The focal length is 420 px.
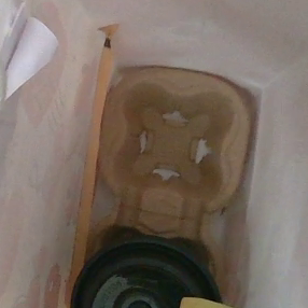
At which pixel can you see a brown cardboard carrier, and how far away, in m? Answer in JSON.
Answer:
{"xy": [174, 150], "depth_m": 0.366}

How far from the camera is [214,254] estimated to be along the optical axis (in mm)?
323

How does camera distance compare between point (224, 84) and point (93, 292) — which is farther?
point (224, 84)

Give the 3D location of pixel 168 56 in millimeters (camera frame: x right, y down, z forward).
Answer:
(9, -67, 297)

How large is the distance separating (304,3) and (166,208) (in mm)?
187

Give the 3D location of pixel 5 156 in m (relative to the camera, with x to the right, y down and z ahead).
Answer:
(-0.058, 0.001, 0.159)

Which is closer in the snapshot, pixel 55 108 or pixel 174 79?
pixel 55 108

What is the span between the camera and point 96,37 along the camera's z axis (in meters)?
0.237

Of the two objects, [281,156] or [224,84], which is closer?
[281,156]

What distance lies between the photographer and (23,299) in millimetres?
229

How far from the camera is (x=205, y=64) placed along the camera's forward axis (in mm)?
308

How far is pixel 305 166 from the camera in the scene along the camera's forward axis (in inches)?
8.27

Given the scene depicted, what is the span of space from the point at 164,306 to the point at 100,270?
4.0 cm

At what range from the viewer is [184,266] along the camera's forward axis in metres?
0.247

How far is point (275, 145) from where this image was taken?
270 millimetres

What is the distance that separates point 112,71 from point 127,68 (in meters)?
0.012

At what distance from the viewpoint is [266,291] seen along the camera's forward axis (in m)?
0.234

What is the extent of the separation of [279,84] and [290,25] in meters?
0.084
